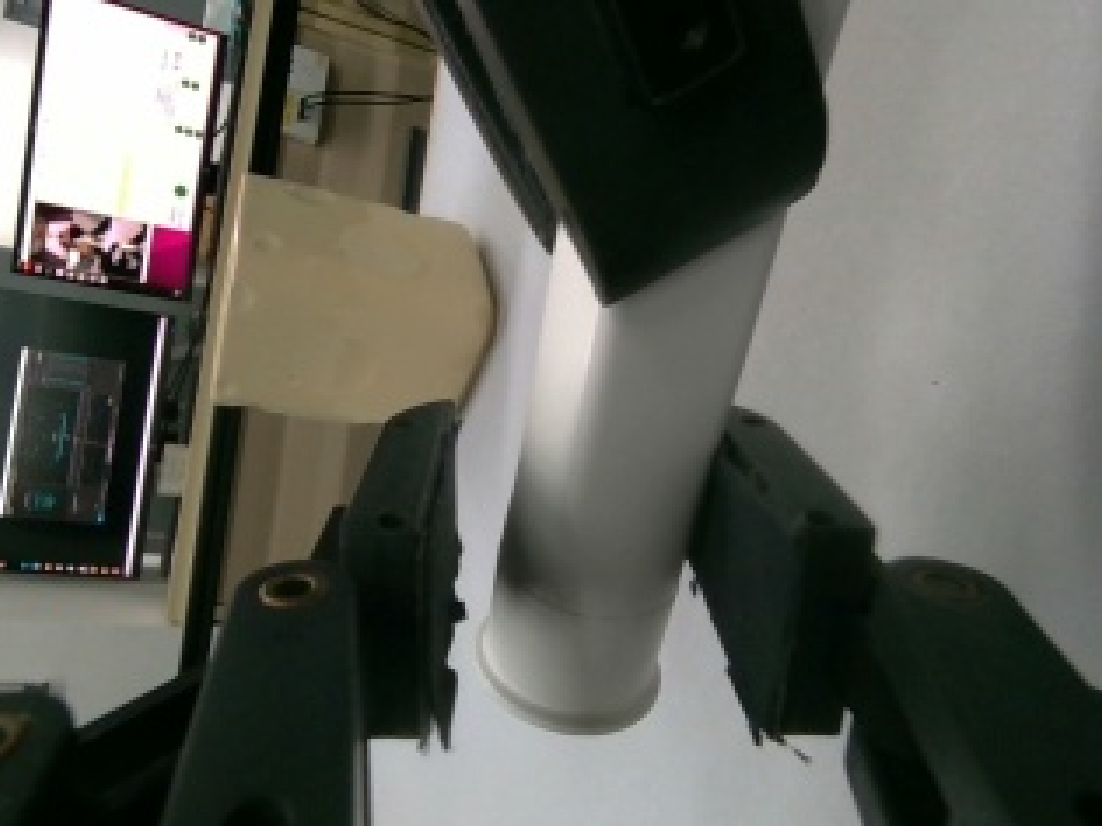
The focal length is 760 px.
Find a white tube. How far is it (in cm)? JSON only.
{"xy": [638, 362], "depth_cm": 7.2}
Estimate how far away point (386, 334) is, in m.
0.309
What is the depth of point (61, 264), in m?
1.656
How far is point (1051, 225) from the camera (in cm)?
11.3
